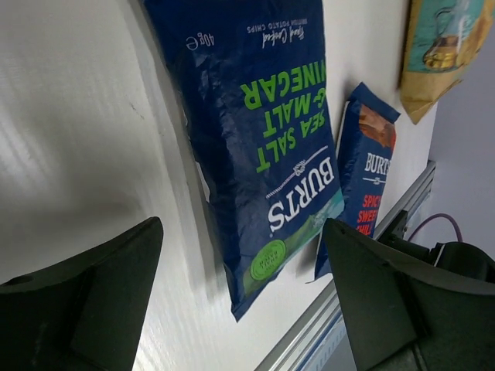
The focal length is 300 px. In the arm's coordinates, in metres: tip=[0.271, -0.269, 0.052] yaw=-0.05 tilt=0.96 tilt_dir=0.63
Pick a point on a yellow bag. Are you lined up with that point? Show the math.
Yellow bag: pixel (447, 34)
Where the gripper would land if lowered straight down: (207, 212)
Error right in the picture ≈ 0.308 m
Error up in the picture ≈ 0.124 m
Picture right, in the arm's axes = (cos(yaw), sin(yaw)) = (cos(-0.05), sin(-0.05)) = (0.999, -0.050)
Picture up, in the arm's axes = (-sin(yaw), cos(yaw)) = (0.050, 0.999)
Move = error right × picture right + error up × picture up = 0.308 × (0.999, -0.050) + 0.124 × (0.050, 0.999) = (0.314, 0.108) m
Goal = tip + move = (0.271, -0.269) + (0.314, 0.108) = (0.585, -0.161) m
Length of the move = √(0.314² + 0.108²) = 0.332 m
Lined up (within 0.02 m)? 0.332 ≥ 0.02, so no
